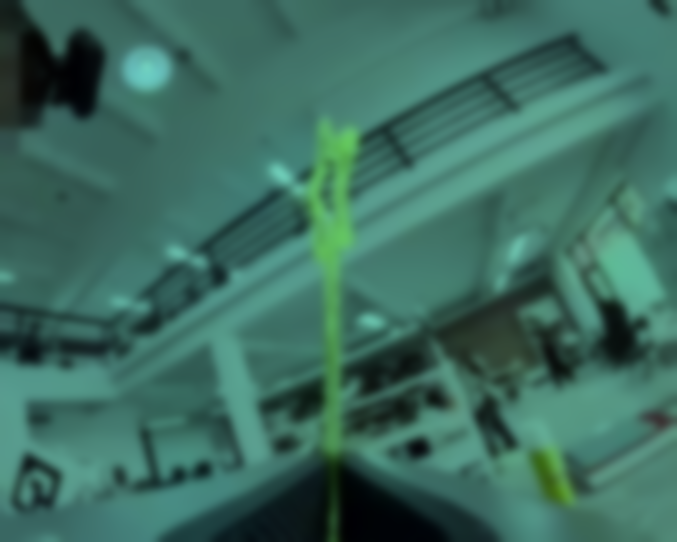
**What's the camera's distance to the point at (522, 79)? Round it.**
2.9 metres

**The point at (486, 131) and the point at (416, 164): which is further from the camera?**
the point at (416, 164)

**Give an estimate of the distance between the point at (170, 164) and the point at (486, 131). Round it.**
4.9 metres

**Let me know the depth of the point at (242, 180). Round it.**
5.9 metres

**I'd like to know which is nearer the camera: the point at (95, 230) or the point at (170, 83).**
the point at (170, 83)

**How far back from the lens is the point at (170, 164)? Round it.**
4.9 metres

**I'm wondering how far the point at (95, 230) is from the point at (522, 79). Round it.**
7.7 metres

